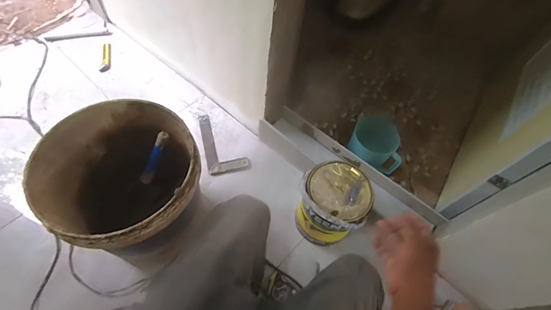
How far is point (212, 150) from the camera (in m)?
1.00
